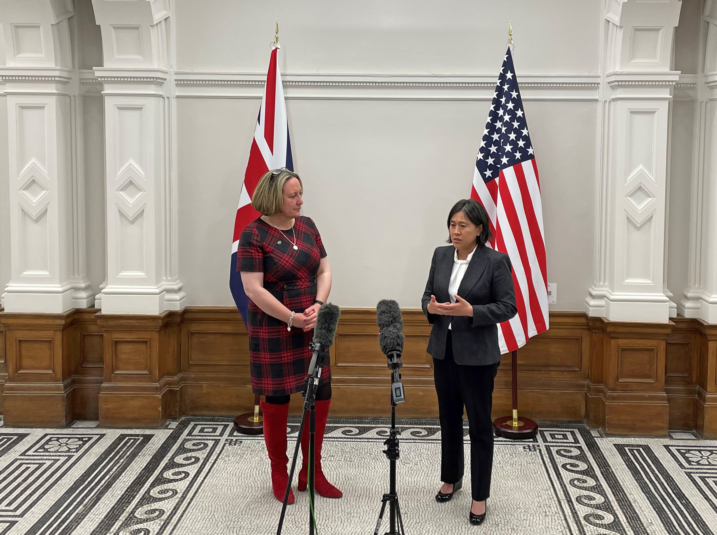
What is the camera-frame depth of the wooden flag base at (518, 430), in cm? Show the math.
Opposite edges: (493, 425), (538, 427)
Physical size across the line of sight ≈ 30.9 cm
Size in pixels = √((538 − 493)² + (427 − 425)²) = 45 px
Focal length ≈ 680 px
Distance from the camera = focal length × physical size / size in pixels = 680 × 30.9 / 45 = 466.9 cm
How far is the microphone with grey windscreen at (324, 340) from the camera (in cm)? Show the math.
Opposite edges: (330, 303), (312, 377)
Physical size across the line of sight ≈ 31.0 cm
Size in pixels = √((330 − 312)² + (377 − 303)²) = 76 px
Distance from the camera = focal length × physical size / size in pixels = 680 × 31.0 / 76 = 277.4 cm
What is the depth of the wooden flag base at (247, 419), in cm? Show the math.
Opposite edges: (255, 394), (255, 434)
Physical size across the line of sight ≈ 28.1 cm
Size in pixels = 434 − 394 = 40 px
Distance from the camera = focal length × physical size / size in pixels = 680 × 28.1 / 40 = 477.7 cm
